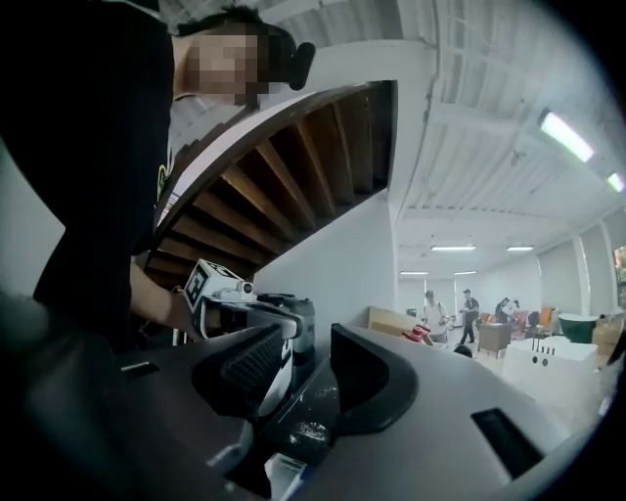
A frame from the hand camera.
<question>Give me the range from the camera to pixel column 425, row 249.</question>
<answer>Maybe 294.6 cm.</answer>
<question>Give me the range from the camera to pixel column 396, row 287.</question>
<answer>Close to 148.5 cm.</answer>
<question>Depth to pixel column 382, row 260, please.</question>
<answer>It's roughly 153.4 cm from the lens.</answer>
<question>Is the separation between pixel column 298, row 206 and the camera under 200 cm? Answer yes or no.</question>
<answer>Yes</answer>
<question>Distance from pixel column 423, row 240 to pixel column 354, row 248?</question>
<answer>About 228.1 cm.</answer>
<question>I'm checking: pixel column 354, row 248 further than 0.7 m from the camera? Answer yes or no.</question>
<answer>Yes</answer>
